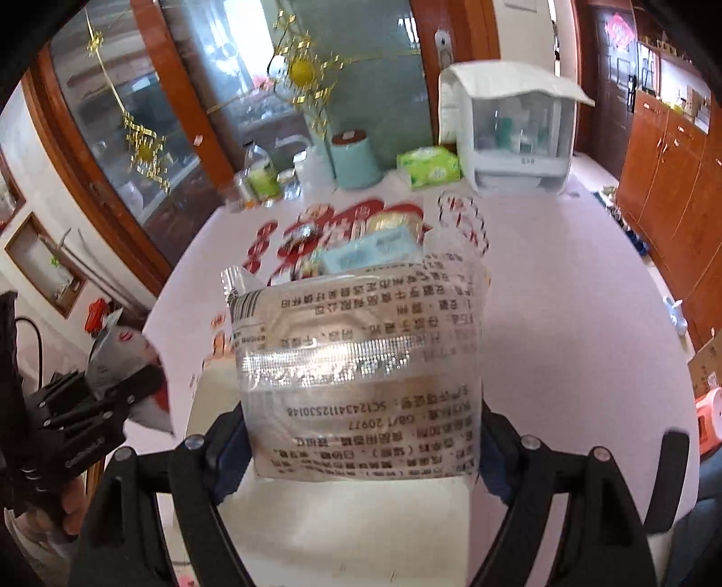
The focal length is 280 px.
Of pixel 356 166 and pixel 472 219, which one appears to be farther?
pixel 356 166

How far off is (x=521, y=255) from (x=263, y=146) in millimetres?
719

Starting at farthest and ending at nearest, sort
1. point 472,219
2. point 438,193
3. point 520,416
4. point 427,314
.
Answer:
point 438,193
point 472,219
point 520,416
point 427,314

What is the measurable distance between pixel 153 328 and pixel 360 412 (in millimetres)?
675

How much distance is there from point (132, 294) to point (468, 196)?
5.806 feet

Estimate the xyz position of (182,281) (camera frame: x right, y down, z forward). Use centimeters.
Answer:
(-46.5, -7.5, 60.2)

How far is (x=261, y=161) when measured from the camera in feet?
2.051

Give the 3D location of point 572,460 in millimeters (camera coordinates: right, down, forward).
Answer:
(68, 48, 60)

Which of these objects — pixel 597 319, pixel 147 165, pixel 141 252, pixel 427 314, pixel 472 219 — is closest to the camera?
pixel 427 314

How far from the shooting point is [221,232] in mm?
690

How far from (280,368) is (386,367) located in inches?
1.37

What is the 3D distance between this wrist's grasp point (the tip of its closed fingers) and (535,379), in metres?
0.288

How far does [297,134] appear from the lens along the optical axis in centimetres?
63.0

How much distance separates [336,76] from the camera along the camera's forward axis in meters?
0.496

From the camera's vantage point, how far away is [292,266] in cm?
52.3

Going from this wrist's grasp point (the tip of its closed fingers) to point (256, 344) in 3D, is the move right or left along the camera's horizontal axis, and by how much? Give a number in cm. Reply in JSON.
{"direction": "left", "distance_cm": 3.7}

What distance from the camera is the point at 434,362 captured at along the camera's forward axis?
0.079 metres

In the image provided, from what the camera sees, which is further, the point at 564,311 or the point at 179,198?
the point at 179,198

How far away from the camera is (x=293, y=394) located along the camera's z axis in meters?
0.084

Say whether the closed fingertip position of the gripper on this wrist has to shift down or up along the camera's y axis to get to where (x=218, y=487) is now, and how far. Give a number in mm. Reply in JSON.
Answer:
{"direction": "down", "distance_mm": 17}

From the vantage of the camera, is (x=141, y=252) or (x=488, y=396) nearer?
(x=488, y=396)

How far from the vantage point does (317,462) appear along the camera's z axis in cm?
8.2

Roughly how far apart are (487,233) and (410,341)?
1.545 feet

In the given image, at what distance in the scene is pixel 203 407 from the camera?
0.989 feet

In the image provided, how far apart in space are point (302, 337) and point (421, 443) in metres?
0.051

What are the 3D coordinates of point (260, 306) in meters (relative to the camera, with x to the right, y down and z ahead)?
(-0.036, -0.001, 0.093)

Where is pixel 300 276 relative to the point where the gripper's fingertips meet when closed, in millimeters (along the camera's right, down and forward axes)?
(-116, -99, 372)
